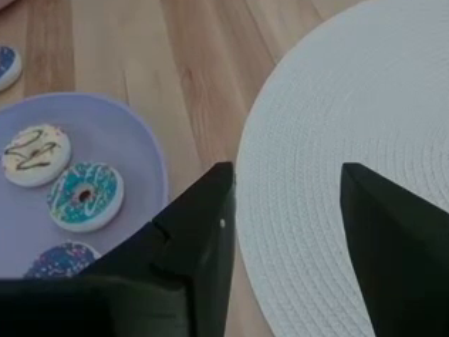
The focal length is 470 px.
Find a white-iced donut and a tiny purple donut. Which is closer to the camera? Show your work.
White-iced donut: at (39, 148), depth ~ 32.8 cm
Tiny purple donut: at (64, 260), depth ~ 27.5 cm
Compare the depths: 27.5 < 32.8
Closer to the camera: tiny purple donut
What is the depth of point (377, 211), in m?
0.08
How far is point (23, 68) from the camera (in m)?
0.42
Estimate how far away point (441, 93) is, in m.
0.33
